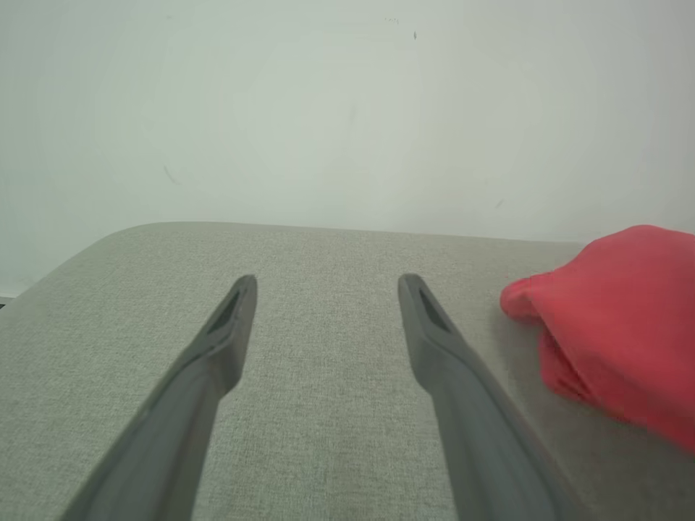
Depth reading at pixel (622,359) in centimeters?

20.8

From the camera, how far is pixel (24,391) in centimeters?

21.4

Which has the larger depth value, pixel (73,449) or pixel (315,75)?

pixel (315,75)

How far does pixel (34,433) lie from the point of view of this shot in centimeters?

18.8

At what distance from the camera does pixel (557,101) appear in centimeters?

56.6

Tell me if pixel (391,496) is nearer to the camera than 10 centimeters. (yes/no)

no

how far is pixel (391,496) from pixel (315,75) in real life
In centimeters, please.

55.8

